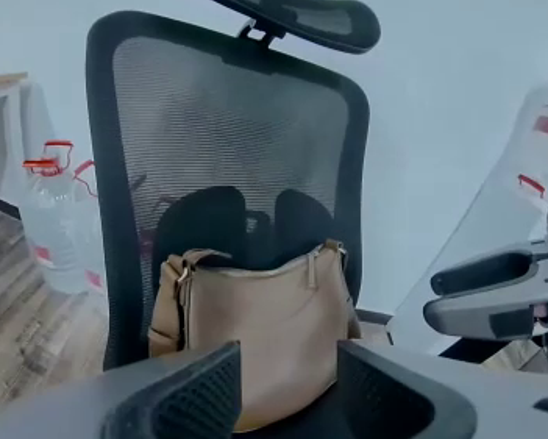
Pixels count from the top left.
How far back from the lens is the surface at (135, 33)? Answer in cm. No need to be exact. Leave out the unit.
28
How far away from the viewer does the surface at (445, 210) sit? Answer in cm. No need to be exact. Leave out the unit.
75
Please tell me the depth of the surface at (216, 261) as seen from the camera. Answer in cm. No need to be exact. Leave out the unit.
28
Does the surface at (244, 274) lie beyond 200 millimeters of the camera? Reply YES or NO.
YES
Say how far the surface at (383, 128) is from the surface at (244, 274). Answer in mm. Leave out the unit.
603
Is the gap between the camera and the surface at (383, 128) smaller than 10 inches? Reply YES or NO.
NO
